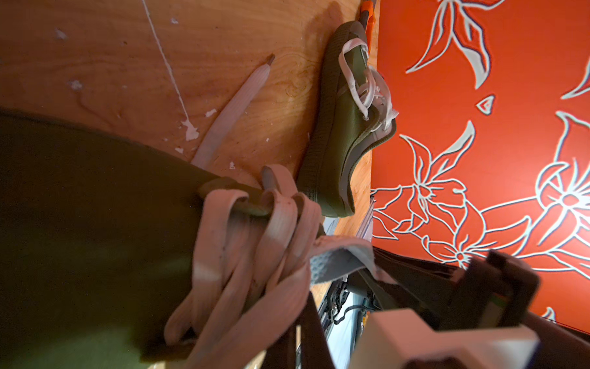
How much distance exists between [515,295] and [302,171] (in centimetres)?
20.0

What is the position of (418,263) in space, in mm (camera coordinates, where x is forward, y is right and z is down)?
(197, 111, 66)

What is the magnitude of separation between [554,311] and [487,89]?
0.611m

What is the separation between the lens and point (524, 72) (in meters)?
0.474

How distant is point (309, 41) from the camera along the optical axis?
0.851ft

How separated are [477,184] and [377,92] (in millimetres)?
522

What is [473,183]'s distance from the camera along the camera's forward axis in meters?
0.600

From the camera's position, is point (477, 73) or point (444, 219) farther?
point (444, 219)

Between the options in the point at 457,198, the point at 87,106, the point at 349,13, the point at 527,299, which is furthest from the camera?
the point at 457,198

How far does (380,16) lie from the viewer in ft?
1.890

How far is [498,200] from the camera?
0.583 meters

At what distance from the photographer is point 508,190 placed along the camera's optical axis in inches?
22.25

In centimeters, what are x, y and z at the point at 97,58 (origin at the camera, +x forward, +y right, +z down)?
(10.3, -9.3, -5.6)

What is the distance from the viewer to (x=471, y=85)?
529mm

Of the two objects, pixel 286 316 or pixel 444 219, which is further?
pixel 444 219

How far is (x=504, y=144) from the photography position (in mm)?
536

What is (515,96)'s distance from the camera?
49.6cm

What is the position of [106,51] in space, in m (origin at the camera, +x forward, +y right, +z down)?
(0.106, -0.091, -0.060)

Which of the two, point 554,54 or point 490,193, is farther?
point 490,193

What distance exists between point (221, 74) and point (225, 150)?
5.3 centimetres

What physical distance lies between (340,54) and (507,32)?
0.494 m

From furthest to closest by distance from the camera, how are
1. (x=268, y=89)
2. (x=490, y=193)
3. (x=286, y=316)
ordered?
(x=490, y=193)
(x=268, y=89)
(x=286, y=316)

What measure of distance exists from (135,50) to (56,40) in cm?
3.0
